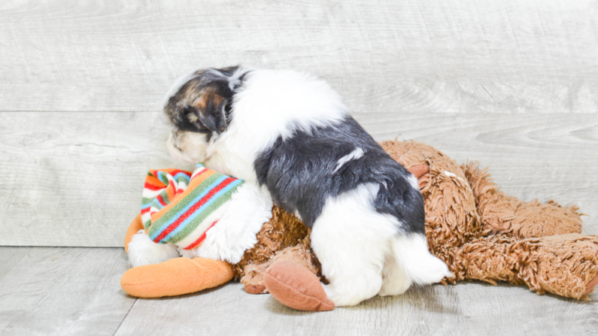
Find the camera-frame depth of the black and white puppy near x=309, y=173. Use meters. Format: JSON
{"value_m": 0.707}
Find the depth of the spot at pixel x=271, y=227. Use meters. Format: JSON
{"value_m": 0.763}
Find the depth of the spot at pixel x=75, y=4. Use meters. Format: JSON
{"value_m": 0.840}
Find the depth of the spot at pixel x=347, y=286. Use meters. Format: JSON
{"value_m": 0.705}
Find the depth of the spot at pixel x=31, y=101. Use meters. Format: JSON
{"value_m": 0.859}
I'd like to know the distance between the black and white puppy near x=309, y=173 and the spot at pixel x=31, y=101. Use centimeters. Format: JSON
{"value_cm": 33.8}
